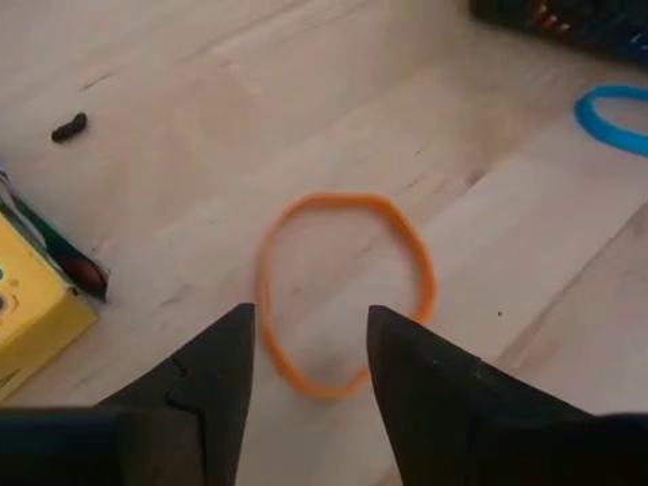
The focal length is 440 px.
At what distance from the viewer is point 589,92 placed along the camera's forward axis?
188 millimetres

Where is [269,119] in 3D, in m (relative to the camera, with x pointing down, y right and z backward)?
(-0.041, -0.019, -0.146)

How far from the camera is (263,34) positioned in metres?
0.157

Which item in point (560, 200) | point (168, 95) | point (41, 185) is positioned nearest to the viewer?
point (41, 185)

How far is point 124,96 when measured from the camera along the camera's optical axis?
13.4cm

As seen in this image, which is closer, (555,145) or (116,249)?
(116,249)

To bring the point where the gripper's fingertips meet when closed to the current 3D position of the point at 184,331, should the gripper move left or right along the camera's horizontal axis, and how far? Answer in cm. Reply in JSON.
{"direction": "left", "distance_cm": 3.7}

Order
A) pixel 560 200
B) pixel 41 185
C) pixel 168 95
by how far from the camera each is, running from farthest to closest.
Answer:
1. pixel 560 200
2. pixel 168 95
3. pixel 41 185

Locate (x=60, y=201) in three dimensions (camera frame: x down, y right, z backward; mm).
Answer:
(-12, -75, -118)

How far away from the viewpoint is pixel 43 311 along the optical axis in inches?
3.34

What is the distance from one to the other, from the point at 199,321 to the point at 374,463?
61 mm

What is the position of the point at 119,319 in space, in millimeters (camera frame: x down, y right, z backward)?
(21, -55, -112)

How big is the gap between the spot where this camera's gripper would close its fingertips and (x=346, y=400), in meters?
0.029

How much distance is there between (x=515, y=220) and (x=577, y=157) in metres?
0.044

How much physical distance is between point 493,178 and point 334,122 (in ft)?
0.200

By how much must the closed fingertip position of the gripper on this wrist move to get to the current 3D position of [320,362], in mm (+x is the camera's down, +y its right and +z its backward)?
(15, 0, -15)

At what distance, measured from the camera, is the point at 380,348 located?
3.83 inches

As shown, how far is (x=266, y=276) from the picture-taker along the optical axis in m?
0.128

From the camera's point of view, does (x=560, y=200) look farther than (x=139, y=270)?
Yes

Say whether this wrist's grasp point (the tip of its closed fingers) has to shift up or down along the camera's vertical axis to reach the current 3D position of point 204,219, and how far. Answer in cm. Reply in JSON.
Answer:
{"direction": "up", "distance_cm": 2.6}

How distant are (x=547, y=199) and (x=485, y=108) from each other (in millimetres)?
41

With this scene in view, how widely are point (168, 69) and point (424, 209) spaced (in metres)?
0.098

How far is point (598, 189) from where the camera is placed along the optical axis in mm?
176

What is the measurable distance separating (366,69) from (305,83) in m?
0.025

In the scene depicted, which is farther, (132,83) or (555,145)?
(555,145)

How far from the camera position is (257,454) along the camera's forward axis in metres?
0.112

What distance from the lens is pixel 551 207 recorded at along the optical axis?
0.166 m
